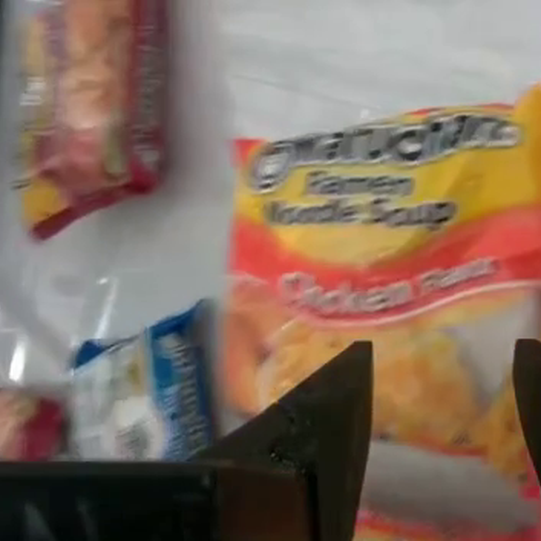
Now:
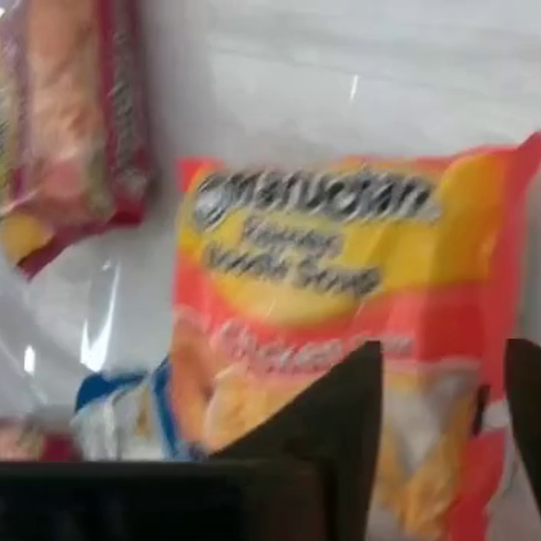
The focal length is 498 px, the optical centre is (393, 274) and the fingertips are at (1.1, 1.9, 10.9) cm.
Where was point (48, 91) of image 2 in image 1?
[82, 68]
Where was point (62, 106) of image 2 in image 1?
[92, 82]
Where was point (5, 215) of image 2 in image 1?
[27, 181]
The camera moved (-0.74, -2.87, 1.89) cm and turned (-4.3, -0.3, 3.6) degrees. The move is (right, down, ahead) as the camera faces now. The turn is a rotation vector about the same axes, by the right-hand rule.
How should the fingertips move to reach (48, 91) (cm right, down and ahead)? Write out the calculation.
Same point in image 1: (82, 68)
Lens distortion: small
Corrected for the turn = (82, 68) rotated by (4.3, 0.3, -3.6) degrees = (61, 44)
Parallax in y = 44 - 91 = -47 px
Pixels from centre = 44 - 274 = -230 px
Depth = (focal length * move down - pixels from centre * move ahead) / parallax = (498 * (-2.87) - (-230) * 1.89) / (-47) = (-1429.26 - (-434.7)) / (-47) = -994.56 / (-47) = 21.2 cm
Right of the camera ~ -14.9 cm
Down from the camera ~ -7.9 cm
From the fingertips = (right, down, depth) - fingertips = (-14.9, -7.9, 21.2) - (1.1, 1.9, 10.9) = (-16.0, -9.8, 10.3) cm
Would closing now pinch that exact spot? no
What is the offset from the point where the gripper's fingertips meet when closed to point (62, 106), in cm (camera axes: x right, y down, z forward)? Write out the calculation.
Same point in image 1: (92, 82)
Lens distortion: small
Corrected for the turn = (92, 82) rotated by (4.3, 0.3, -3.6) degrees = (73, 59)
Parallax in y = 59 - 106 = -47 px
Pixels from centre = 59 - 274 = -215 px
Depth = (focal length * move down - pixels from centre * move ahead) / parallax = (498 * (-2.87) - (-215) * 1.89) / (-47) = (-1429.26 - (-406.35)) / (-47) = -1022.91 / (-47) = 21.8 cm
Right of the camera ~ -14.7 cm
Down from the camera ~ -7.4 cm
From the fingertips = (right, down, depth) - fingertips = (-14.7, -7.4, 21.8) - (1.1, 1.9, 10.9) = (-15.8, -9.3, 10.9) cm
Would closing now pinch that exact spot? no
